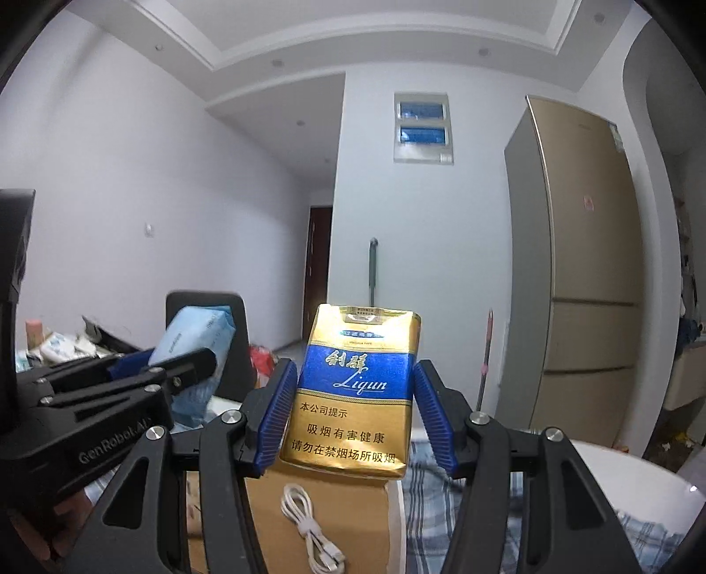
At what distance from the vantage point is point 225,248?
91.76 inches

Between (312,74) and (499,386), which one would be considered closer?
(499,386)

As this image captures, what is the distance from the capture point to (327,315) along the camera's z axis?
143mm

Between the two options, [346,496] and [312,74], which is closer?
[346,496]

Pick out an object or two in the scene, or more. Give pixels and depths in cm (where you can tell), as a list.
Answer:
- cigarette pack (358, 389): 11.4 cm
- coiled white cable (309, 526)

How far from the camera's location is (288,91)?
5.229 ft

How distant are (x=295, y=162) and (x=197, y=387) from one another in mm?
3481

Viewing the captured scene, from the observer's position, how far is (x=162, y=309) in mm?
1622

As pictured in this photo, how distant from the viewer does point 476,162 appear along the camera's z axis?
1206 millimetres

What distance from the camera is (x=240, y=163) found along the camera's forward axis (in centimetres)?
233.9

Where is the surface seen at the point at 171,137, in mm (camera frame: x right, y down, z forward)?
(-1331, -1159, 1424)

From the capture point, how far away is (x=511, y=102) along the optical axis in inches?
44.41

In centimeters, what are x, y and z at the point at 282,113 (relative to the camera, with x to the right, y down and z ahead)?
(-60.5, -158.3, 193.4)

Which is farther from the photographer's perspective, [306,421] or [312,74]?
[312,74]

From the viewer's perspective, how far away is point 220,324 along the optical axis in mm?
161

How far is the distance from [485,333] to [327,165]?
2840 mm

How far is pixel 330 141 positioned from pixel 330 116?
1.675ft

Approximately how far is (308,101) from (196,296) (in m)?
1.787
